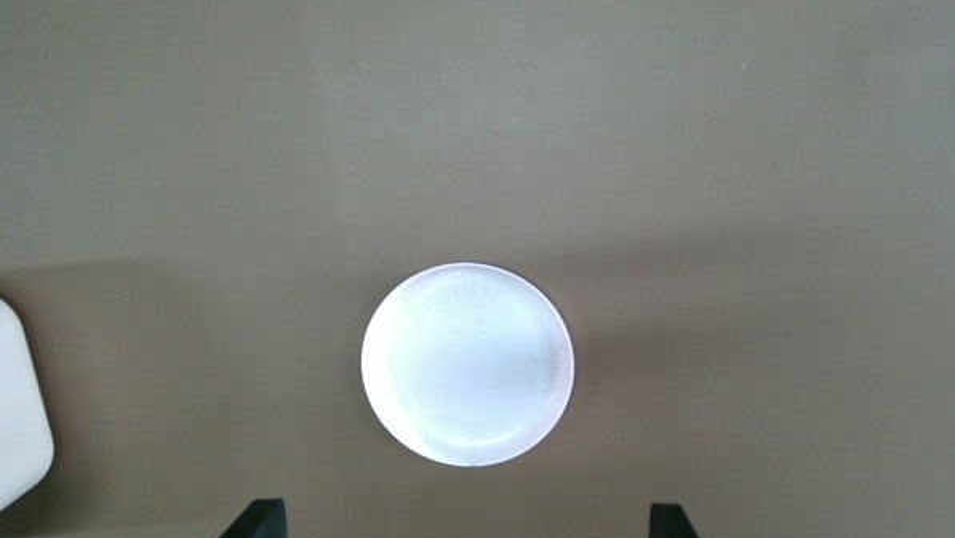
**Determine the axial distance between the fingertips and the plate at pixel (467,346). Use a full sentence.**
The fingertips would draw even with the plate at pixel (467,346) after a forward move of 38.6 cm.

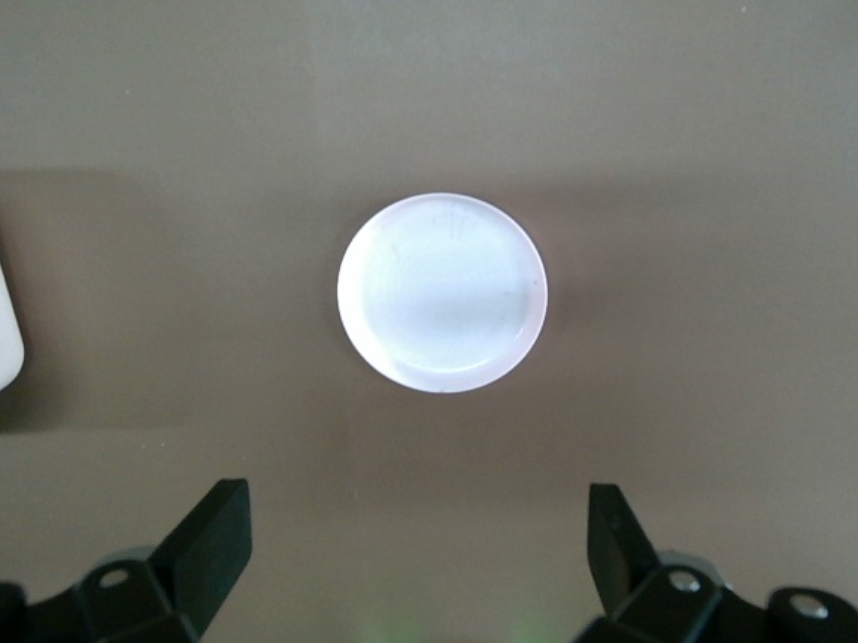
**Determine the axial distance between the fingertips and the plate at pixel (440,281). Use a full sentence.**
The fingertips would draw even with the plate at pixel (440,281) after a forward move of 36.2 cm.

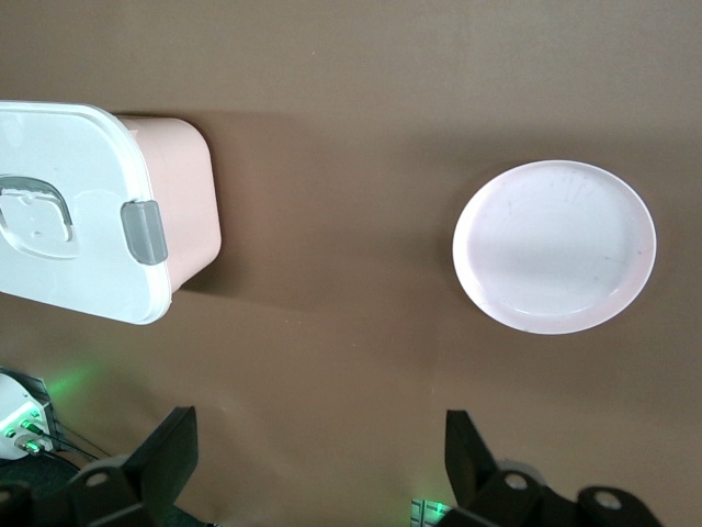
**Determine the axial distance between the fingertips and the plate at pixel (554,240). Use a full sentence.**
The fingertips would draw even with the plate at pixel (554,240) after a forward move of 27.0 cm.

